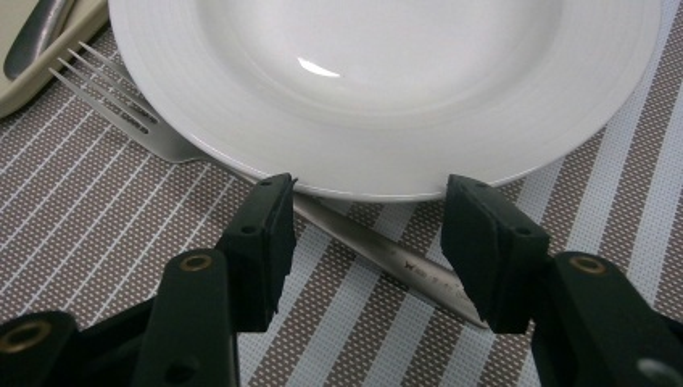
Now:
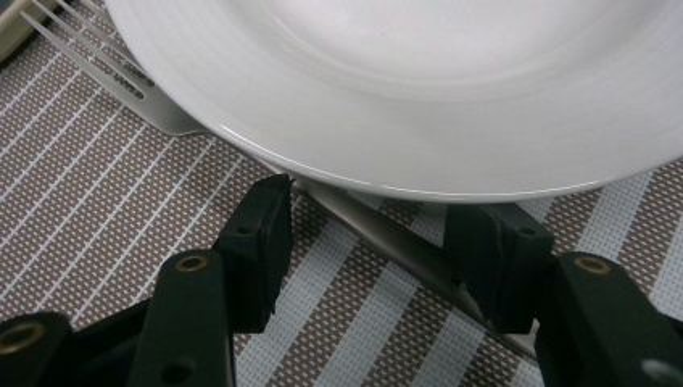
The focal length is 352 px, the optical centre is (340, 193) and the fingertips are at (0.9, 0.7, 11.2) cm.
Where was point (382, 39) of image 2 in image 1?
[343, 81]
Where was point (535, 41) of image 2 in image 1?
[462, 78]
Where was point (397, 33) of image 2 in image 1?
[354, 75]
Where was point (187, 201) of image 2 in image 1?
[188, 216]
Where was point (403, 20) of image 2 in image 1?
[359, 65]
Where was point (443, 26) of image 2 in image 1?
[391, 69]
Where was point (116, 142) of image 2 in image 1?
[125, 170]
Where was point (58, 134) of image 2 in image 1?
[74, 166]
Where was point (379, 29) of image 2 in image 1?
[339, 73]
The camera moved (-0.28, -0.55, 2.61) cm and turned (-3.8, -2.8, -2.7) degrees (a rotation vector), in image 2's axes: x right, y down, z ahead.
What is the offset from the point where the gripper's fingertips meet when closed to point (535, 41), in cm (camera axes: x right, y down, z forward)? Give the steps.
Same point in image 1: (462, 78)
Lens distortion: small
With the camera's turn undone = (462, 78) rotated by (3.8, 2.8, 2.7) degrees = (491, 56)
Shift in x = 491 − 535 = -44 px
Pixels from centre = 491 − 340 = 151 px
Depth = (focal length × move right − pixels from centre × move ahead) / shift = (352 × (-0.28) − 151 × 2.61) / (-44) = (-98.56 − 394.11) / (-44) = -492.67 / (-44) = 11.2 cm
Right of the camera = (x − centre x) × depth / focal length = (535 − 340) × 11.2 / 352 = 6.2 cm
Down from the camera = (y − centre y) × depth / focal length = (41 − 193) × 11.2 / 352 = -4.8 cm
From the fingertips = (right, down, depth) − fingertips = (6.2, -4.8, 11.2) − (0.9, 0.7, 11.2) = (5.3, -5.5, 0.0) cm
Would the fingertips close on that exact spot? no
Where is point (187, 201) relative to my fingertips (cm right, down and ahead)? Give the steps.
Same point in image 1: (188, 216)
Lens distortion: small
With the camera's turn undone = (188, 216) rotated by (3.8, 2.8, 2.7) degrees = (208, 186)
Shift in x = 208 − 187 = 21 px
Pixels from centre = 208 − 340 = -132 px
Depth = (focal length × move right − pixels from centre × move ahead) / shift = (352 × (-0.28) − (-132) × 2.61) / 21 = (-98.56 − (-344.52)) / 21 = 245.96 / 21 = 11.7 cm
Right of the camera = (x − centre x) × depth / focal length = (187 − 340) × 11.7 / 352 = -5.1 cm
Down from the camera = (y − centre y) × depth / focal length = (201 − 193) × 11.7 / 352 = 0.3 cm
From the fingertips = (right, down, depth) − fingertips = (-5.1, 0.3, 11.7) − (0.9, 0.7, 11.2) = (-6.0, -0.4, 0.5) cm
Would the fingertips close on that exact spot? no
